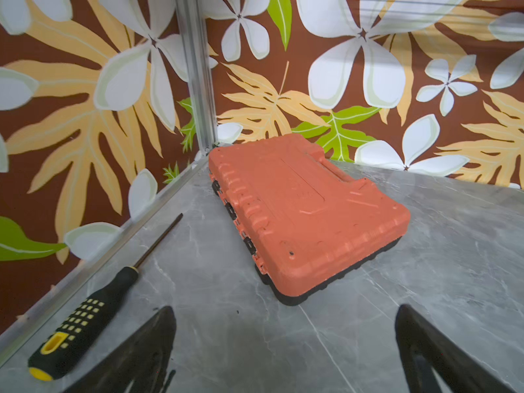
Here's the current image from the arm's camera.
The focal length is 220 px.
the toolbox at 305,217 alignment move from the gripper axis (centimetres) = right: 2.4 and down: 4.8
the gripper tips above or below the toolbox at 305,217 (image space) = below
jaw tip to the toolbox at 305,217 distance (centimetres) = 16.1
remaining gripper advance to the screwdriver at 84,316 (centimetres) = 6.2
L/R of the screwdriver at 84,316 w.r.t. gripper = left
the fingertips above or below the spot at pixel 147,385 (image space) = above
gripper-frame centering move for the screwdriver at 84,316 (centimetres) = left: 17.2 and down: 8.5
